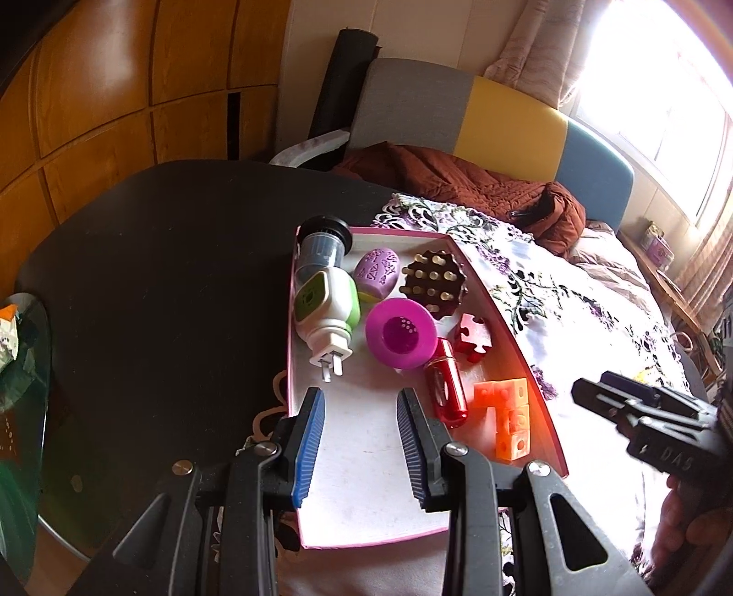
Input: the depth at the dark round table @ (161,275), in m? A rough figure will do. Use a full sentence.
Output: Looking through the camera, the dark round table @ (161,275) is about 0.26 metres away.
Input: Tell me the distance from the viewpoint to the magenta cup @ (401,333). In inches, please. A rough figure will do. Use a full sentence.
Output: In this image, the depth of the magenta cup @ (401,333) is roughly 8 inches.
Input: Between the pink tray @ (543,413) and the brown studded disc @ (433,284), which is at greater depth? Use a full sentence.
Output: Of the pink tray @ (543,413) and the brown studded disc @ (433,284), the camera is farther from the brown studded disc.
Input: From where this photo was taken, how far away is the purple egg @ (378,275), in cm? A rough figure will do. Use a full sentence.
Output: Along the camera's viewing axis, the purple egg @ (378,275) is 26 centimetres out.
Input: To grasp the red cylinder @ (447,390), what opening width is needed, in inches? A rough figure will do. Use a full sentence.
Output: Measured across, the red cylinder @ (447,390) comes to 1 inch.
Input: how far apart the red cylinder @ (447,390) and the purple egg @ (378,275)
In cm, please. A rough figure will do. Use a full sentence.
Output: The actual distance between the red cylinder @ (447,390) and the purple egg @ (378,275) is close to 12 centimetres.
